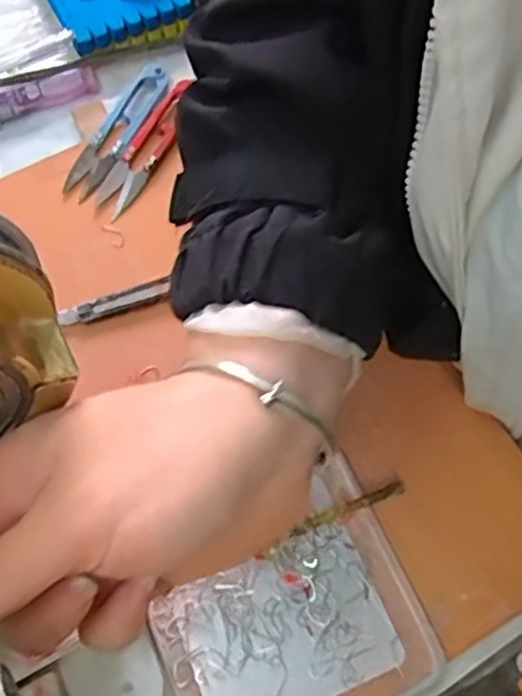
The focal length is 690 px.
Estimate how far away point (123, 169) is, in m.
0.402
